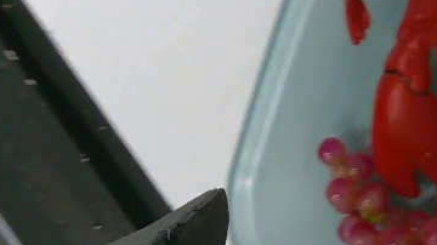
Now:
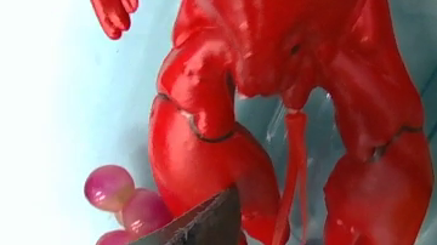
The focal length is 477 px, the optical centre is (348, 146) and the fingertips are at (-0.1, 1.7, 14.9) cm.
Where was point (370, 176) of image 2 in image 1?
out of view
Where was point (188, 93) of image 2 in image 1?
[407, 65]
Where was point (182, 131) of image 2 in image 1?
[403, 87]
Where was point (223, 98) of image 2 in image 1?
[426, 68]
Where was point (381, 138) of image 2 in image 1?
out of view
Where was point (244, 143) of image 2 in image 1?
[433, 101]
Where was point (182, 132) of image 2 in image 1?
[403, 88]
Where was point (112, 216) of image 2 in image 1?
[334, 169]
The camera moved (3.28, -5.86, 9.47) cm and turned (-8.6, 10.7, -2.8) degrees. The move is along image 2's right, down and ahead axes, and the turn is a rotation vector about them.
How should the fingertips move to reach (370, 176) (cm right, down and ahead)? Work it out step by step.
Same point in image 1: out of view, so can't triangulate
Depth ≈ 13.8 cm
Right of the camera = (x - centre x) · depth / focal length = (370 - 348) · 13.8 / 477 = 0.6 cm
Down from the camera = (y - centre y) · depth / focal length = (176 - 146) · 13.8 / 477 = 0.9 cm
Offset = (right, down, depth) - fingertips = (0.6, 0.9, 13.8) - (-0.1, 1.7, 14.9) = (0.7, -0.8, -1.1) cm
Would closing now pinch that exact spot? maybe
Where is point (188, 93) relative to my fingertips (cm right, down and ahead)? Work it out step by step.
Same point in image 1: (407, 65)
Lens distortion: small
Corrected for the turn = (407, 65) rotated by (8.6, -10.7, 2.8) degrees = (324, -10)
Parallax in x = 324 - 188 = 136 px
Pixels from centre = 324 - 348 = -24 px
Depth = (focal length · move right - pixels from centre · move ahead) / parallax = (477 · 3.28 - (-24) · 9.47) / 136 = (1564.56 - (-227.28)) / 136 = 1791.84 / 136 = 13.2 cm
Right of the camera = (x - centre x) · depth / focal length = (188 - 348) · 13.2 / 477 = -4.4 cm
Down from the camera = (y - centre y) · depth / focal length = (93 - 146) · 13.2 / 477 = -1.5 cm
Offset = (right, down, depth) - fingertips = (-4.4, -1.5, 13.2) - (-0.1, 1.7, 14.9) = (-4.3, -3.2, -1.7) cm
Would closing now pinch that exact spot? no
